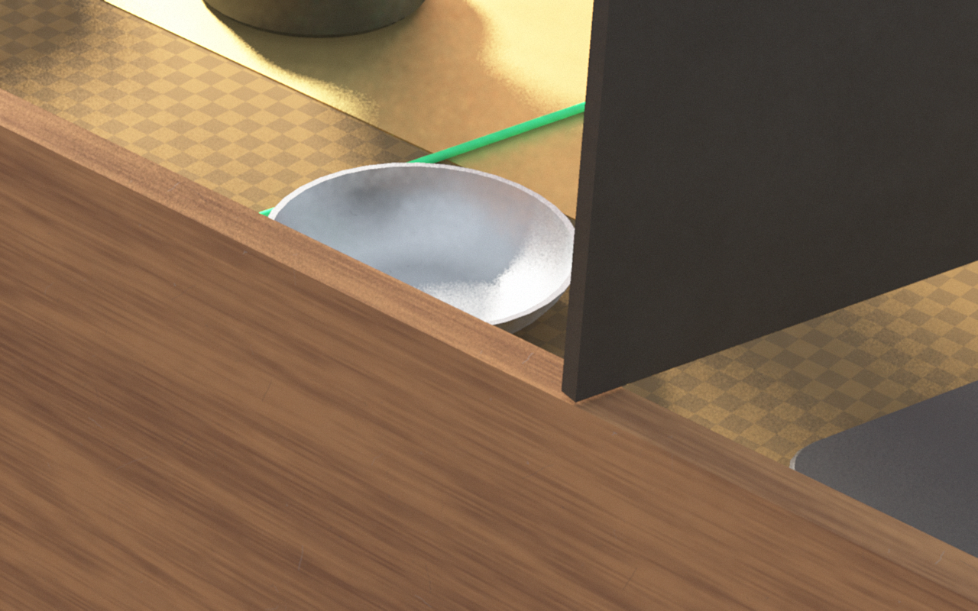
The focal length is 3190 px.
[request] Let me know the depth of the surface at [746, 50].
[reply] 1027 millimetres
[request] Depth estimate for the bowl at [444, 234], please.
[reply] 1413 millimetres
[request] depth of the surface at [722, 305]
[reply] 1081 millimetres
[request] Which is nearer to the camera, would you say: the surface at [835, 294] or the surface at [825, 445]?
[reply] the surface at [835, 294]
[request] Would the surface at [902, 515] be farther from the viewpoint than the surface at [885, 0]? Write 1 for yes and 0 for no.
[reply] 1
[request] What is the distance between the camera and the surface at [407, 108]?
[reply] 1526 millimetres
